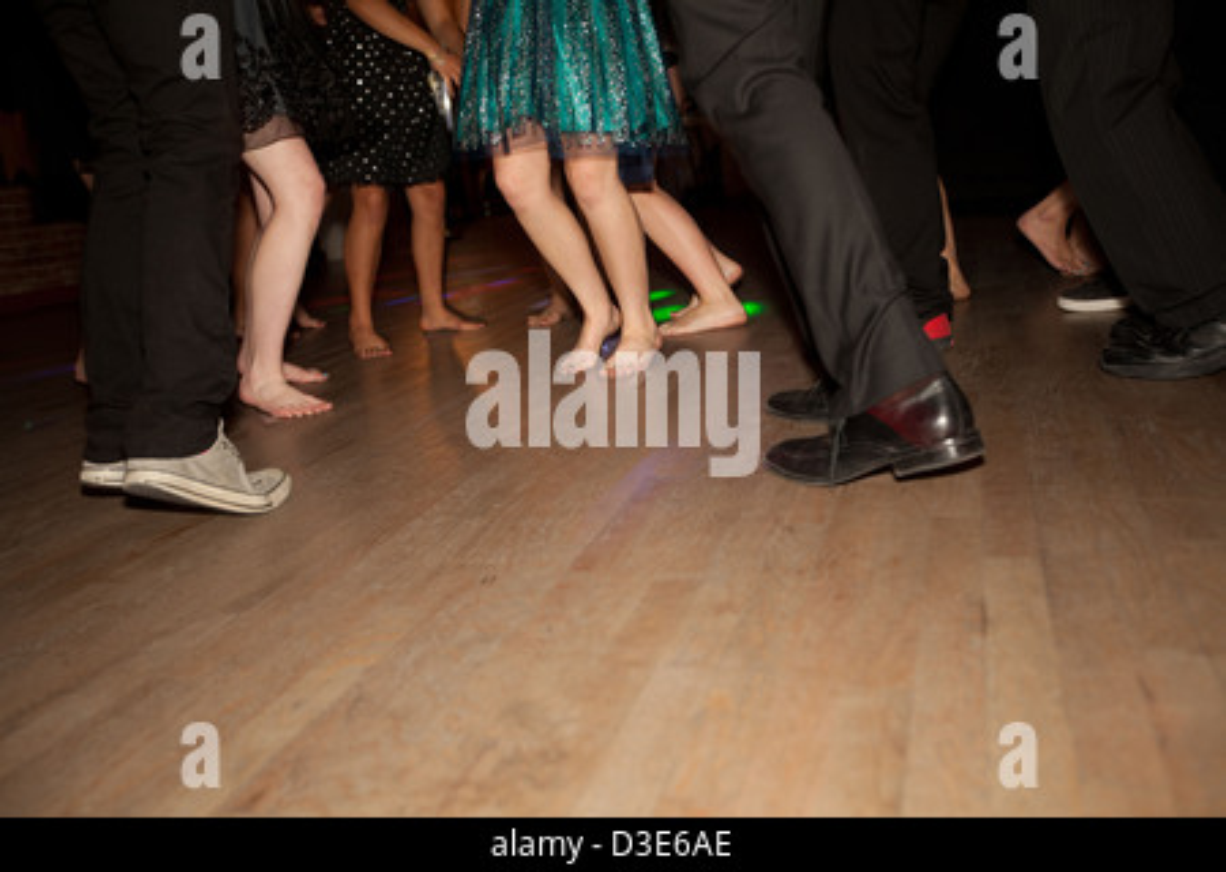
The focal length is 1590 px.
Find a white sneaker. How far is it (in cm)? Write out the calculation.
Location: (208, 480)
Edges: (126, 475), (290, 489)
Span in pixels = sqrt((290 - 126)^2 + (489 - 475)^2) = 165 px
Actual span ≈ 23.8 cm
Distance from the camera = focal length * actual span / span in pixels = 1590 * 23.8 / 165 = 229.3 cm
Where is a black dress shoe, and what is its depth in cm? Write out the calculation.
Location: (889, 440)
Edges: (772, 470), (973, 415)
Span in pixels = sqrt((973 - 772)^2 + (470 - 415)^2) = 208 px
Actual span ≈ 28.2 cm
Distance from the camera = focal length * actual span / span in pixels = 1590 * 28.2 / 208 = 215.6 cm
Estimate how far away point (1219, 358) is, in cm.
249.5
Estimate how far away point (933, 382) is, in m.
2.128
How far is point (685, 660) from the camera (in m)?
1.833
